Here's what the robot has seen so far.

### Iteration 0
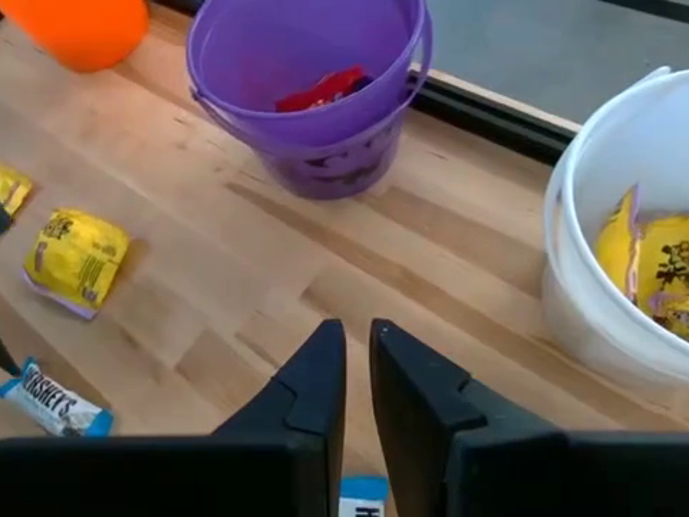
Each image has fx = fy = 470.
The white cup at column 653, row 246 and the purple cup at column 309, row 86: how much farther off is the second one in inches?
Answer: 4.6 inches

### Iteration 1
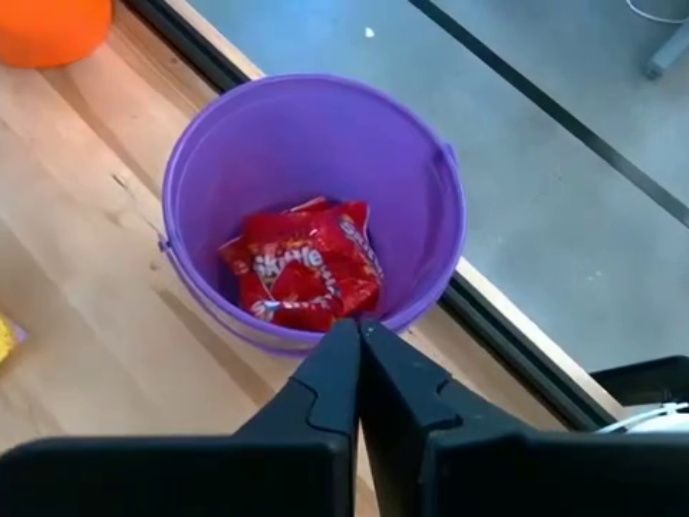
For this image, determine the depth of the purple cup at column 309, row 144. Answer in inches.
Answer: 11.2 inches
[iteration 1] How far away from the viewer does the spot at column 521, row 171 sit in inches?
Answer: 60.1 inches
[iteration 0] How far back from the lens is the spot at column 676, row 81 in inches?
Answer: 9.0 inches
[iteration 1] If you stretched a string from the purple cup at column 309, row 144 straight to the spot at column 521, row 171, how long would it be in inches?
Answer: 54.8 inches
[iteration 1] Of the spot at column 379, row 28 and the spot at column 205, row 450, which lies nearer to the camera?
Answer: the spot at column 205, row 450
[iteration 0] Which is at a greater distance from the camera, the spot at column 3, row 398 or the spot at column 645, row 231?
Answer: the spot at column 3, row 398
